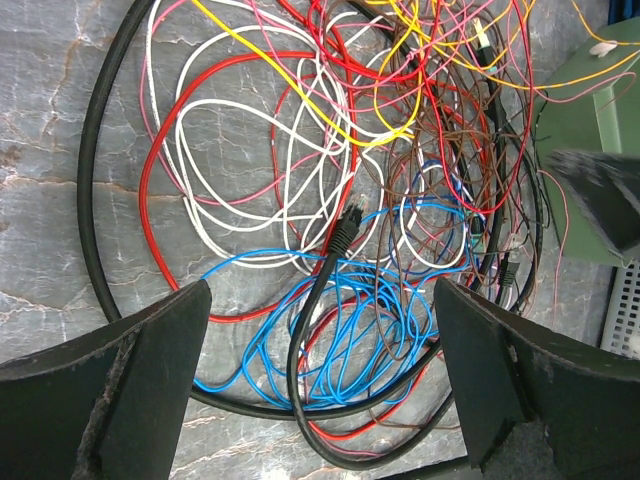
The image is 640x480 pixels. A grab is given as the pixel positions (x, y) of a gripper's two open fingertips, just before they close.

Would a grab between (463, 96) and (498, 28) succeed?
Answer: No

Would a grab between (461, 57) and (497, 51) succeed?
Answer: Yes

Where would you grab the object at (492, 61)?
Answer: [[462, 43], [499, 55]]

